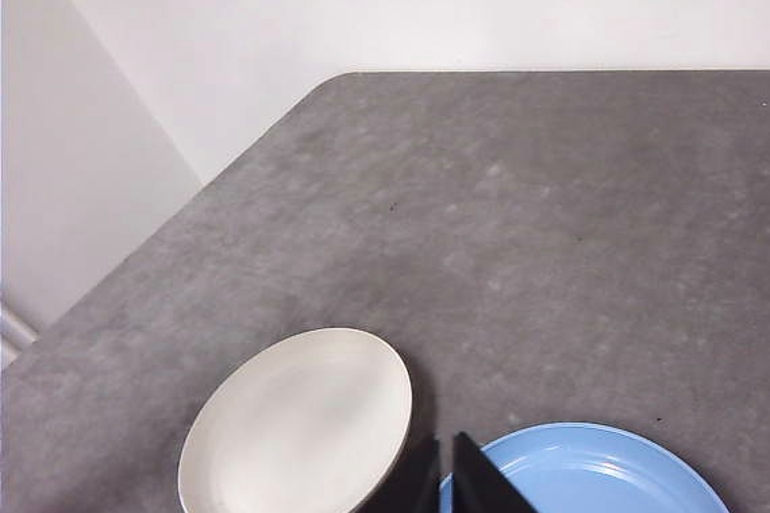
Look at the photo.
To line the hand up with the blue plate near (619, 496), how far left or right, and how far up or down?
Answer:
Right 112 millimetres, down 180 millimetres
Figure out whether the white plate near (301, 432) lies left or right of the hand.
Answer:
Left
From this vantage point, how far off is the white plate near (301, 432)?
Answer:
About 508 millimetres
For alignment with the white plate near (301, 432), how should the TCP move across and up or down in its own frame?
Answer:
Left 118 millimetres, down 208 millimetres
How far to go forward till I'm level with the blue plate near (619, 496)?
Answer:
About 214 millimetres
